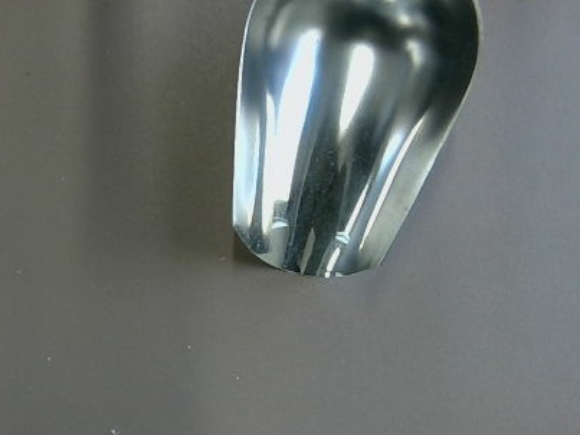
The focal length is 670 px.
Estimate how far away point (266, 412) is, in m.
0.310
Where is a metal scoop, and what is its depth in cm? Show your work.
Location: (363, 30)
Edge pixels: (241, 67), (458, 111)
Span in pixels = √((458 - 241)² + (111 - 67)²) = 221 px
Real span ≈ 9.4 cm
Distance = focal length · real span / span in pixels = 670 · 9.4 / 221 = 28.5 cm
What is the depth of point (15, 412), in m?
0.319
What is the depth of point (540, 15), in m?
0.312
